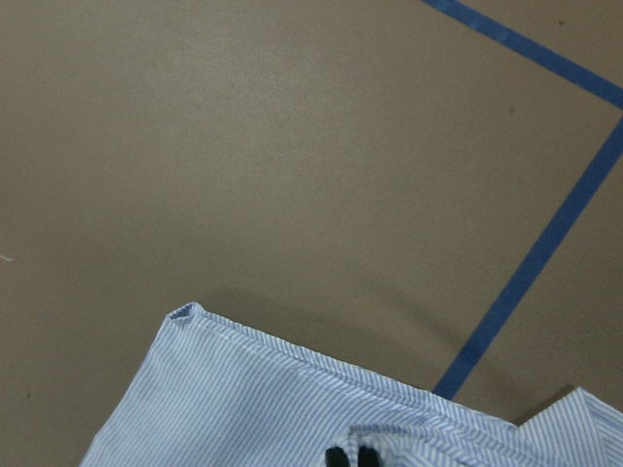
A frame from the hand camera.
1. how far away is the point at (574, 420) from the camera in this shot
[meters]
The point at (574, 420) sits about 0.211 m away.
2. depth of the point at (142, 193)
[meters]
Approximately 0.272 m.
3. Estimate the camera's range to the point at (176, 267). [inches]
Close to 10.3 in.
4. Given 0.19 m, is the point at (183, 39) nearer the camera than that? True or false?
False.
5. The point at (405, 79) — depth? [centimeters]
I'd estimate 25.3 cm.
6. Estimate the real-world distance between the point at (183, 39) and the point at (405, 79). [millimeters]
It's about 140 mm.
